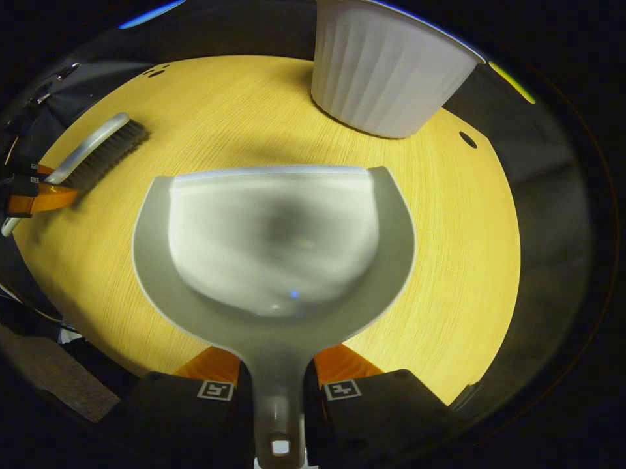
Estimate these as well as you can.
1. camera to the surface at (x=132, y=268) distance pls
Options: 22.3 centimeters | 15.4 centimeters
15.4 centimeters
2. Estimate depth: the surface at (x=297, y=141).
Options: 23.5 centimeters | 50.3 centimeters
23.5 centimeters
3. Can you tell me whether the surface at (x=325, y=217) or the surface at (x=336, y=360) is closer to the camera?
Options: the surface at (x=336, y=360) | the surface at (x=325, y=217)
the surface at (x=336, y=360)
4. How far is the surface at (x=221, y=337) from where the picture was taken?
Options: 7.1 centimeters | 10.7 centimeters | 4.7 centimeters | 16.2 centimeters
10.7 centimeters
